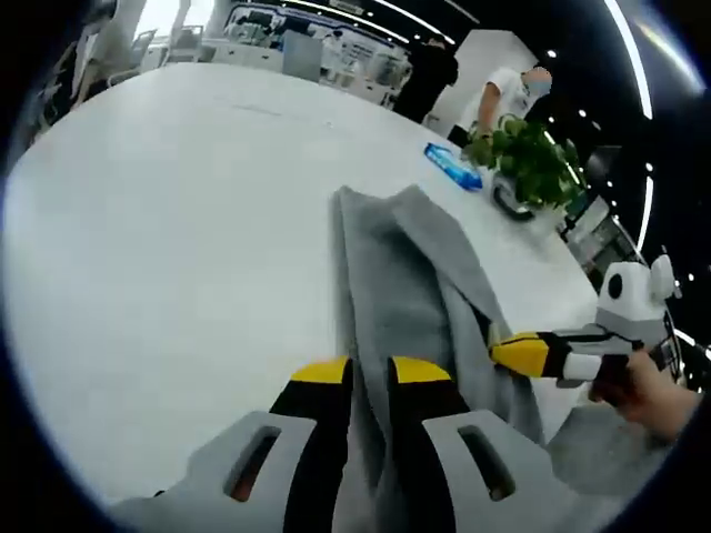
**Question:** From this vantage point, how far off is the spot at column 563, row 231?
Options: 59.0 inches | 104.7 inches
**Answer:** 59.0 inches

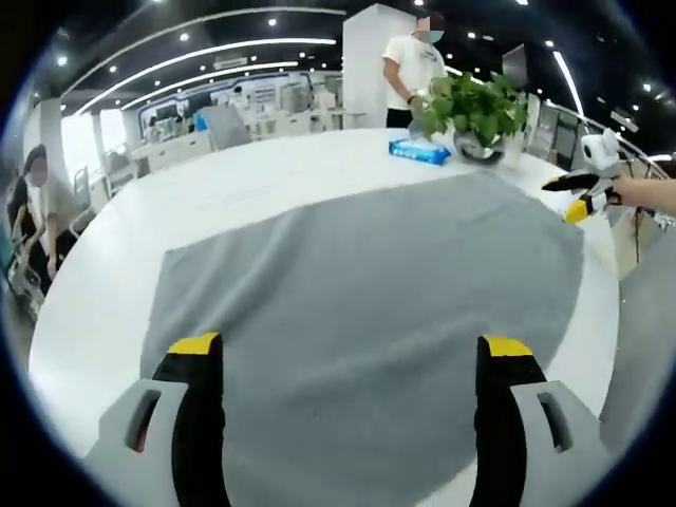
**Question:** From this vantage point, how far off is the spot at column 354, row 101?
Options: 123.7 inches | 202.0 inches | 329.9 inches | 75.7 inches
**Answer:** 123.7 inches

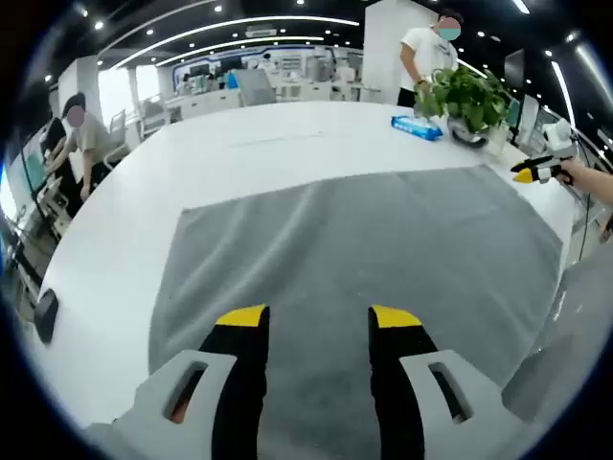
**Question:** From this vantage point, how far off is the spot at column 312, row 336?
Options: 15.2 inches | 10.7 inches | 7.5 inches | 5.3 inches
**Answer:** 5.3 inches

